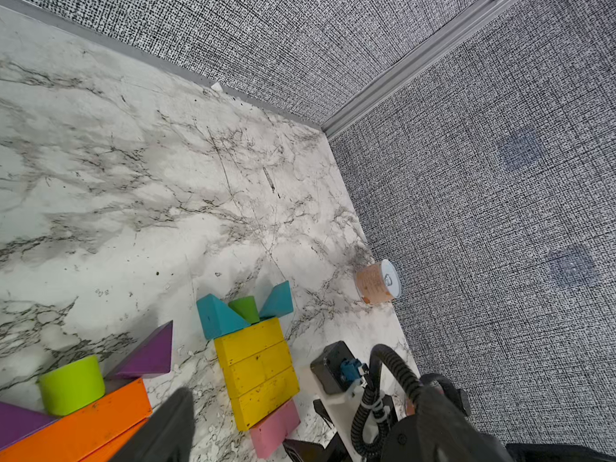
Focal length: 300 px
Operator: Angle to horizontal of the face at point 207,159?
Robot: 0 deg
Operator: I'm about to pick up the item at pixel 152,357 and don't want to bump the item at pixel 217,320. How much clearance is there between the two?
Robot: 0.047 metres
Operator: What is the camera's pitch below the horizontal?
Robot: 32 deg
